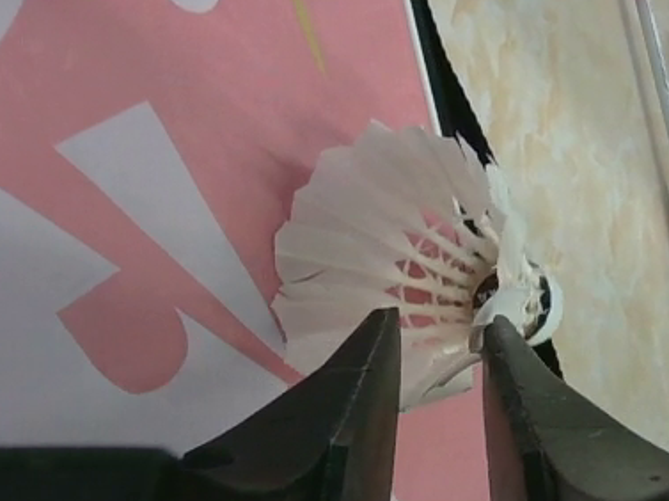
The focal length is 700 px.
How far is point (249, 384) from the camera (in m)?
0.157
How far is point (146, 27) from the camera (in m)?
0.149
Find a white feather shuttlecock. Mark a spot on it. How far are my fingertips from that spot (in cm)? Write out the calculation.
Where the fingertips would meet: at (437, 333), depth: about 14.9 cm
White feather shuttlecock: at (398, 253), depth: about 15.8 cm
Forward = object depth - fingertip depth = 15.8 - 14.9 = 0.9 cm
Right of the fingertips: about -0.9 cm
Down from the fingertips: about -1.7 cm
Straight-line distance = sqrt(forward^2 + right^2 + down^2) = sqrt(0.9^2 + (-0.9)^2 + (-1.7)^2) = 2.1 cm
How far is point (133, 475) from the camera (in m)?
0.035
